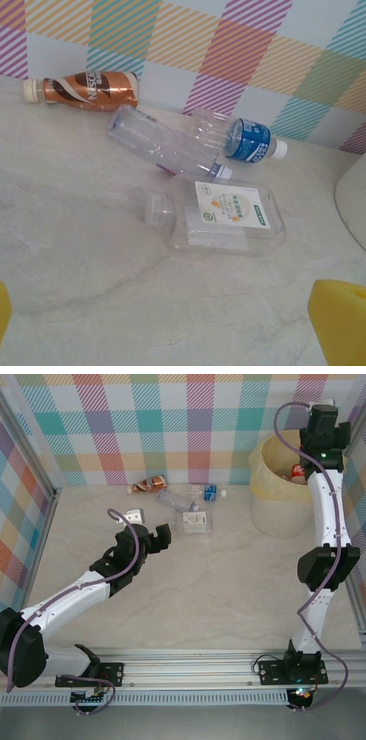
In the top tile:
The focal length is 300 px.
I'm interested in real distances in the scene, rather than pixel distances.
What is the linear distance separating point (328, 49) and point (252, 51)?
0.387 ft

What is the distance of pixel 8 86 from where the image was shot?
0.432 m

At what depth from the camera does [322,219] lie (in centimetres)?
48.2

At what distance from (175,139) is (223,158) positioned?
0.117m

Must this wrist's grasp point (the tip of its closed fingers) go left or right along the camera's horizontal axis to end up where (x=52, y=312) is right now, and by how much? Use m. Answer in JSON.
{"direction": "left", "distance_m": 0.115}

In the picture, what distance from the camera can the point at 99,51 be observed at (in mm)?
439

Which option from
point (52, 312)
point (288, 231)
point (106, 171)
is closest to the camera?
point (52, 312)

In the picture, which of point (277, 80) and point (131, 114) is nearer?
point (131, 114)

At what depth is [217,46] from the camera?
0.456 metres

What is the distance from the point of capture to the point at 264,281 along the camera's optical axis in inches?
14.70

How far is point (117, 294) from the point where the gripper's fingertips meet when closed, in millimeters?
230

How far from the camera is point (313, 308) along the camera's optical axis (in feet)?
0.312

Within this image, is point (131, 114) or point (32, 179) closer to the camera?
point (32, 179)

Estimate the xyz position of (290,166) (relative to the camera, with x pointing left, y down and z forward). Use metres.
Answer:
(-0.186, -0.029, 0.541)

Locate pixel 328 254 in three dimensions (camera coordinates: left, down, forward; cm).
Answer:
(-20.3, 10.1, 43.6)

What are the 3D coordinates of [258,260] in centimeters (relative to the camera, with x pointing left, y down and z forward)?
(-9.4, 9.9, 38.8)

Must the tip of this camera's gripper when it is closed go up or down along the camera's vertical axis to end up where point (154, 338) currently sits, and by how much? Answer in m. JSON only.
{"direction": "down", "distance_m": 0.115}

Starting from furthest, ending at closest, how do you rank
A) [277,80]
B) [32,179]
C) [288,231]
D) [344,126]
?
[344,126]
[277,80]
[288,231]
[32,179]

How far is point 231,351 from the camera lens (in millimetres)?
306

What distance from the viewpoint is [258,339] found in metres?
0.323

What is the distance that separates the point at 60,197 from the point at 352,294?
0.326 metres

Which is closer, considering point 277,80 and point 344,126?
point 277,80

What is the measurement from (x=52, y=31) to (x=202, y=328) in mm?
431

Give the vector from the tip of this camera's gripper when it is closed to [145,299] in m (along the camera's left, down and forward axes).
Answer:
(0.032, 0.085, 0.215)

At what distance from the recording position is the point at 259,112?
0.558m

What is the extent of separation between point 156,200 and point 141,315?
0.394 ft

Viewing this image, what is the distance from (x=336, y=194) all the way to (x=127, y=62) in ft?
1.331
